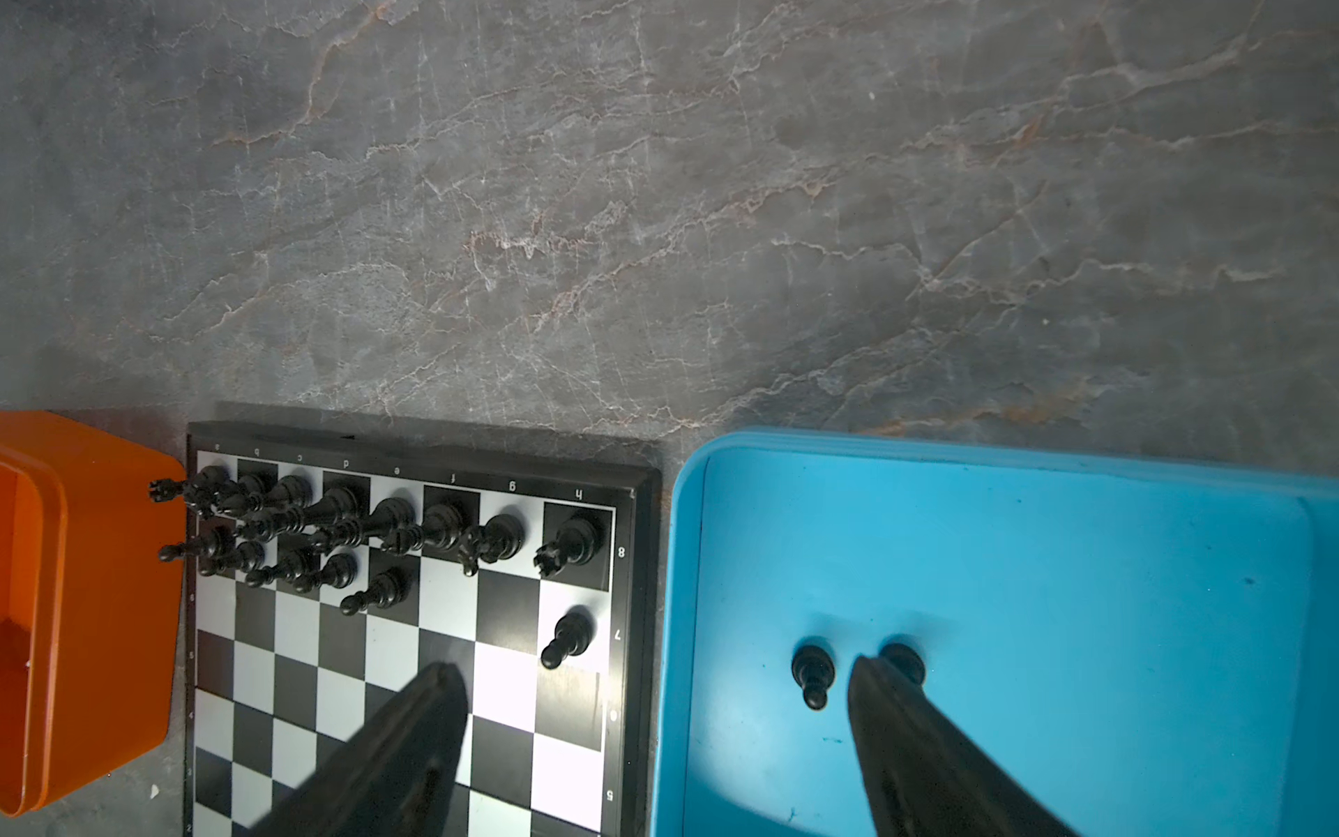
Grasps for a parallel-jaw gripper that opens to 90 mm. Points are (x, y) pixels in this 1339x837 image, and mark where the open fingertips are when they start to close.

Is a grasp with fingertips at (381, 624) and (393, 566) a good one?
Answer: Yes

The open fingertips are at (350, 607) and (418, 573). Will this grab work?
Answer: Yes

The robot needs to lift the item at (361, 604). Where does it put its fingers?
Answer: [[372, 623], [395, 564]]

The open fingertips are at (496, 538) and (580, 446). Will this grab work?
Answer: No

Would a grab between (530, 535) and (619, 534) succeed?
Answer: Yes

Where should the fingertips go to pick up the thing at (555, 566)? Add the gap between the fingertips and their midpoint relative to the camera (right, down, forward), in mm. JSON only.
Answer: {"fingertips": [[554, 487], [593, 601]], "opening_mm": 44, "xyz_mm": [-32, 47, 186]}

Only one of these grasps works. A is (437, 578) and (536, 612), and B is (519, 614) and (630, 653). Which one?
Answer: B

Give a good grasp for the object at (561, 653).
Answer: [[537, 686], [605, 587]]

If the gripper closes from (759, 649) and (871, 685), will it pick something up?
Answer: Yes

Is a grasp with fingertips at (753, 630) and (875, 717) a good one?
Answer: Yes

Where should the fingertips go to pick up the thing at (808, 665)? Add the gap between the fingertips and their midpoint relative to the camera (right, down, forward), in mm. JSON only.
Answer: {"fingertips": [[803, 713], [829, 626]], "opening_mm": 33, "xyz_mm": [60, 89, 174]}

